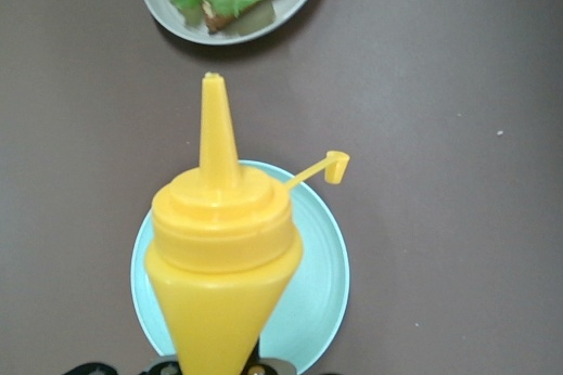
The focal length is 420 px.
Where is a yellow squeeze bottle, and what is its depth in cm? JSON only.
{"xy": [222, 257], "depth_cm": 8.8}
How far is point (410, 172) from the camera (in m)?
0.365
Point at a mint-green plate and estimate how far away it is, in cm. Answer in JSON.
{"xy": [302, 325], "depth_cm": 35.9}
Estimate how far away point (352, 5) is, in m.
0.401
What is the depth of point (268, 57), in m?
0.414
